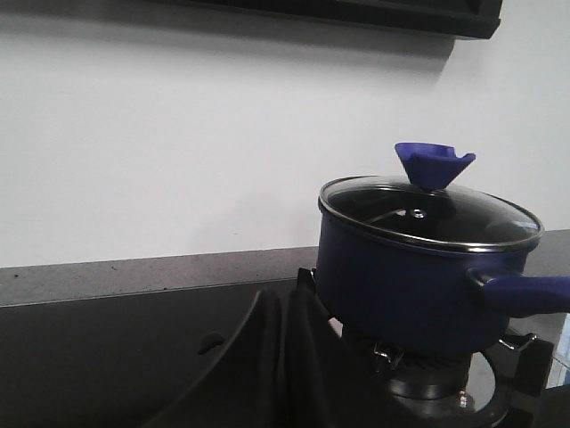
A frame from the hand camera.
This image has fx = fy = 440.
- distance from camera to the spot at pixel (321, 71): 570 millimetres
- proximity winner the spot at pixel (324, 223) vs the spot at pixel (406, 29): the spot at pixel (324, 223)
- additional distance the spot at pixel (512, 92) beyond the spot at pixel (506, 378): 302 millimetres
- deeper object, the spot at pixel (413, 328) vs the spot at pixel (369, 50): the spot at pixel (369, 50)
